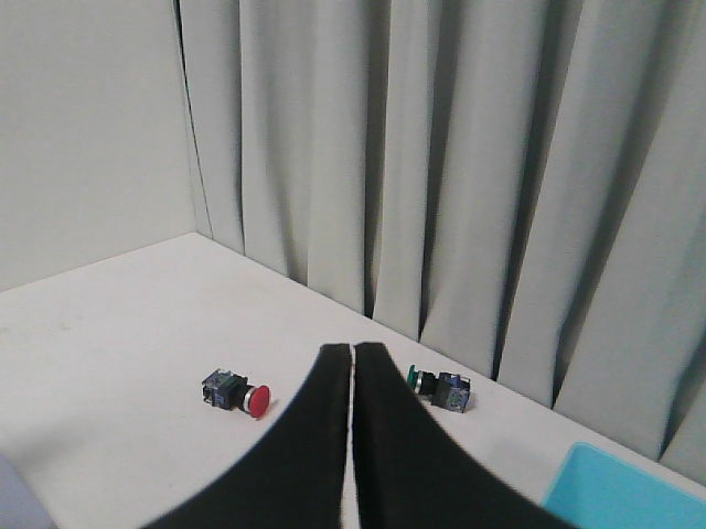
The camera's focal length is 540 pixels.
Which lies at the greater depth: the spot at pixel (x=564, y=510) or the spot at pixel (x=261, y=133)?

The spot at pixel (x=261, y=133).

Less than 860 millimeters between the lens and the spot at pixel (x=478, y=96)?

Yes.

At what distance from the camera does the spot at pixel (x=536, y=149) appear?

617 millimeters.

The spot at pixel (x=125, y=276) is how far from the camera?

920 millimeters.

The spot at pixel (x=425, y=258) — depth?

757 millimeters.

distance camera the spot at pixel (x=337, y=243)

838 millimeters.

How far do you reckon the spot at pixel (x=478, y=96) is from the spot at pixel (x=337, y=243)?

330 millimeters.

